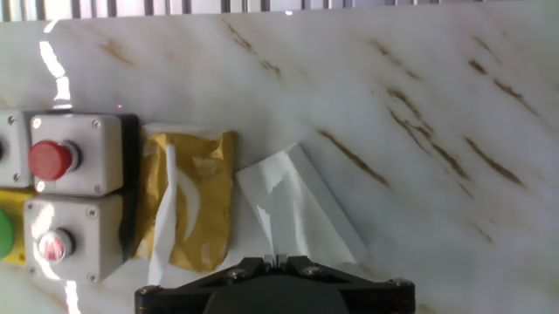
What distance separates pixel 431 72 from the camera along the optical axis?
0.375 metres

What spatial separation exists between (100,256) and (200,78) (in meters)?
0.191

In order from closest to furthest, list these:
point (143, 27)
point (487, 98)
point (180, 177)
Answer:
point (180, 177), point (487, 98), point (143, 27)

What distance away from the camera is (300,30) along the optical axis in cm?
38.4

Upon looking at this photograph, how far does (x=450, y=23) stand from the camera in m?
0.368

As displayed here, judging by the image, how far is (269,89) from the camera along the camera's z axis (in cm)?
39.5

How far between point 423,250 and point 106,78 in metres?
0.369

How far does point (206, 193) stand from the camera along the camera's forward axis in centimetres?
36.1

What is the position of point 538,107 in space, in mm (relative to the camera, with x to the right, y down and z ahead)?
(238, -42, 368)

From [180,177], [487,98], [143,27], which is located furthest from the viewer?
[143,27]

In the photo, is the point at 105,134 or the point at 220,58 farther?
the point at 220,58

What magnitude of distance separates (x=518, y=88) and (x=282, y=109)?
221mm

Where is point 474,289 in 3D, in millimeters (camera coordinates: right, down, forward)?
(193, 136, 397)

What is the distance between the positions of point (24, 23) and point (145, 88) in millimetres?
147

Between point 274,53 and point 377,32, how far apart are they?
100mm

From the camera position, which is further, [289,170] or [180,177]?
[289,170]

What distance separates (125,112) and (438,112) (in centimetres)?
31.6

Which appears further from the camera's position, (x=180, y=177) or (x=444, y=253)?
(x=444, y=253)

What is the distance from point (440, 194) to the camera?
1.276 feet

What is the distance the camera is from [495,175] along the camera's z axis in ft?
1.248

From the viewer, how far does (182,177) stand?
1.143 ft

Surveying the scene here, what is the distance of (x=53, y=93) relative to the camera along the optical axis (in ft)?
1.382

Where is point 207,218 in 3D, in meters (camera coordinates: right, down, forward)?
(-0.070, 0.061, 0.368)
